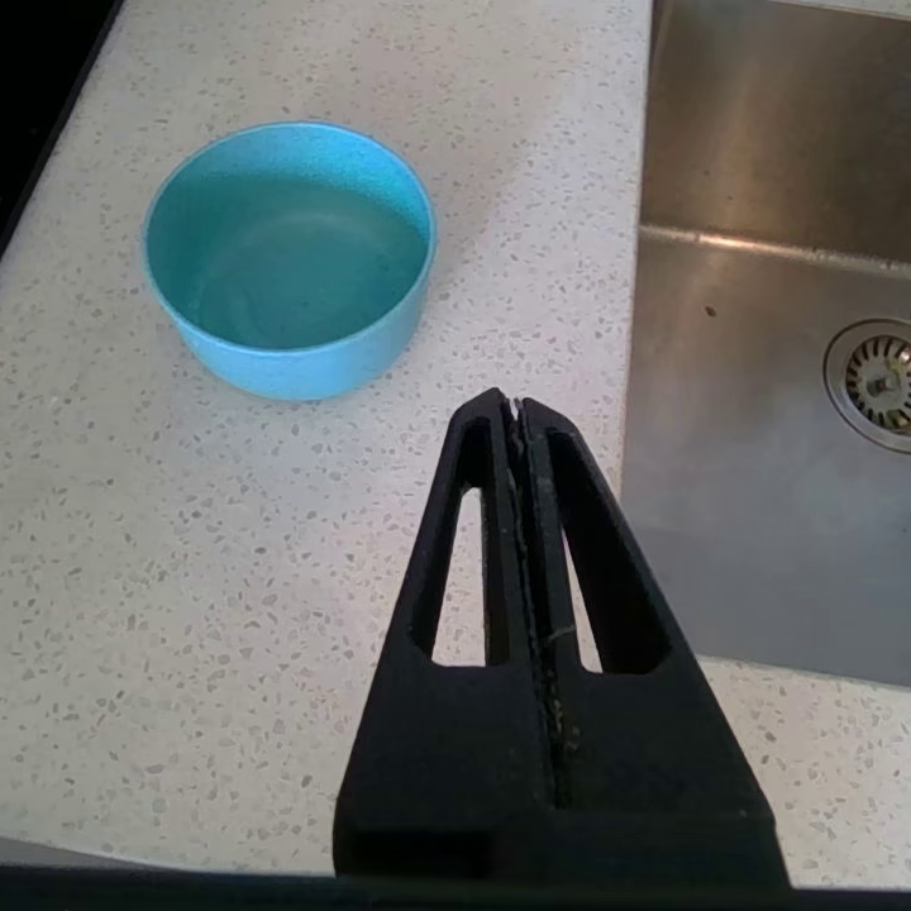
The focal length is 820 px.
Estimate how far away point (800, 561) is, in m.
0.47
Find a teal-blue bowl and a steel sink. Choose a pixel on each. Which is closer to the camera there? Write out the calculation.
Teal-blue bowl: pixel (287, 258), depth: about 38.0 cm
Steel sink: pixel (901, 381), depth: about 53.6 cm
Compare the depths: 38.0 < 53.6
Closer to the camera: teal-blue bowl
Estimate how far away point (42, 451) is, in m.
0.35
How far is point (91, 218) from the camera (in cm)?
40.5
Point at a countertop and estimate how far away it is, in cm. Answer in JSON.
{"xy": [4, 607], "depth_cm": 32.3}
